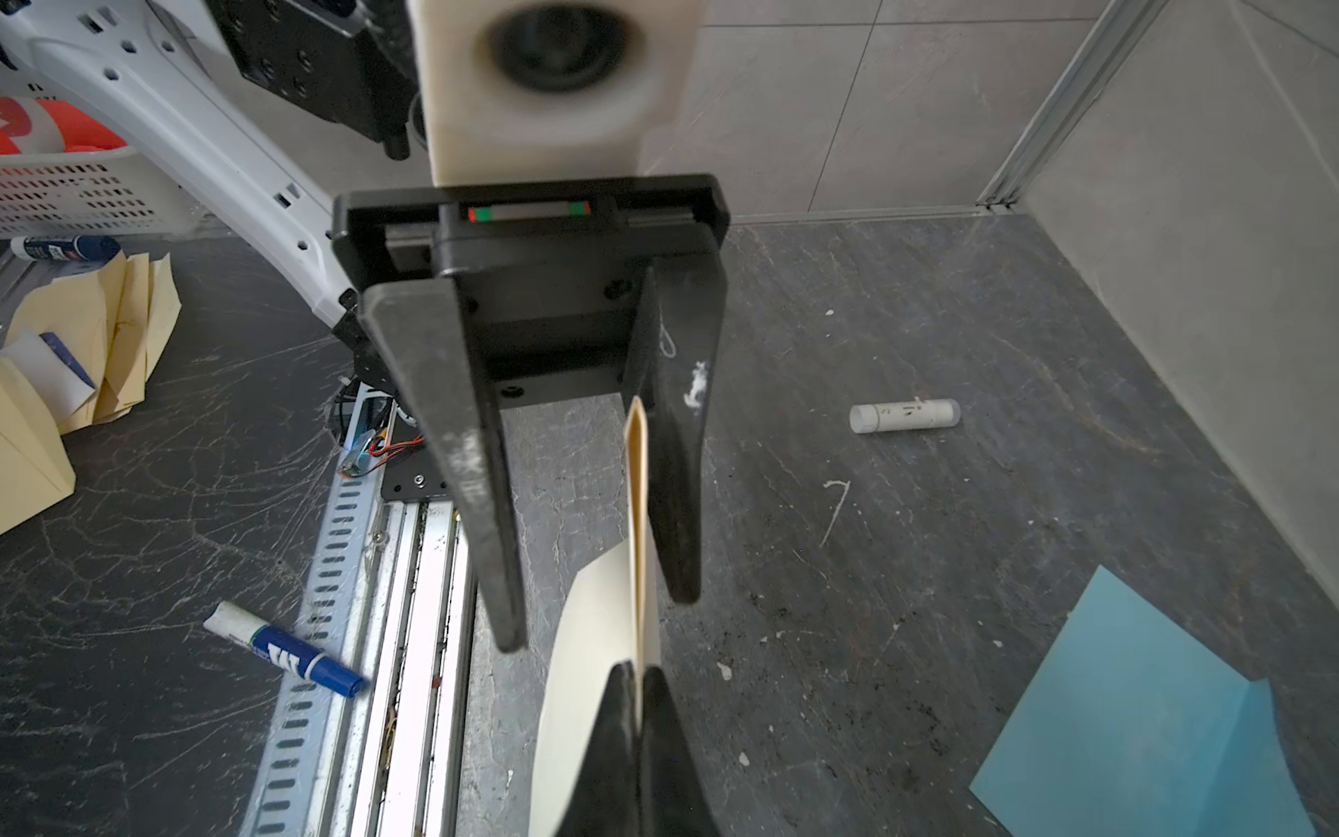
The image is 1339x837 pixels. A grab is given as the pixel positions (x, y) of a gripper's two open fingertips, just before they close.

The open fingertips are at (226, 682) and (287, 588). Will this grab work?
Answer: Yes

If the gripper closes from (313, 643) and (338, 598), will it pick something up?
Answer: No

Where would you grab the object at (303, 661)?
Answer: [[273, 681], [311, 624]]

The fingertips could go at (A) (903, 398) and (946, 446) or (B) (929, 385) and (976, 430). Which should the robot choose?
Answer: A

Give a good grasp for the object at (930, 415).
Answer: [[893, 452], [903, 397]]

